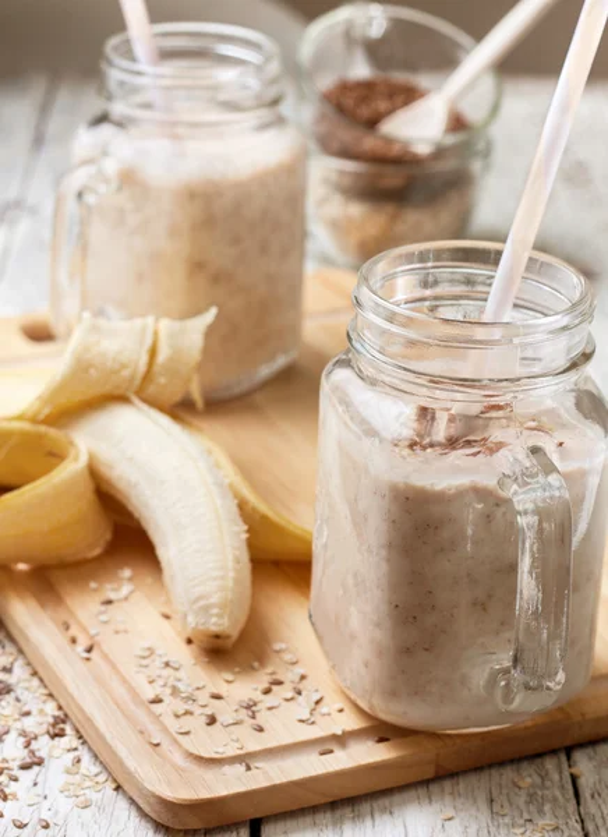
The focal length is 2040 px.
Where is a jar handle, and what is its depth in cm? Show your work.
Position in the image: (538, 582)
Edge pixels: (533, 710), (541, 448)
Size in the image = √((541 - 533)² + (710 - 448)²) = 262 px
Actual size ≈ 7.4 cm
Distance = focal length · actual size / size in the image = 2040 · 7.4 / 262 = 57.6 cm
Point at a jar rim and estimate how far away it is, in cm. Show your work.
Position in the image: (473, 327)
Edge pixels: (356, 288), (593, 307)
Size in the image = √((593 - 356)² + (307 - 288)²) = 238 px
Actual size ≈ 6.7 cm
Distance = focal length · actual size / size in the image = 2040 · 6.7 / 238 = 57.4 cm
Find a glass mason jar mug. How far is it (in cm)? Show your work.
Position in the image: (188, 200)
Edge pixels: (180, 24), (208, 395)
Size in the image = √((208 - 180)² + (395 - 24)²) = 372 px
Actual size ≈ 14.4 cm
Distance = focal length · actual size / size in the image = 2040 · 14.4 / 372 = 79.0 cm
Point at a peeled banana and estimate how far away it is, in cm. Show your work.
Position in the image: (173, 511)
Edge pixels: (109, 402), (240, 628)
Size in the image = √((240 - 109)² + (628 - 402)²) = 261 px
Actual size ≈ 8.7 cm
Distance = focal length · actual size / size in the image = 2040 · 8.7 / 261 = 68.0 cm
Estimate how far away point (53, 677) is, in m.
0.646
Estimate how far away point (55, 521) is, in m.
0.685
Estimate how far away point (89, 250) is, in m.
0.801
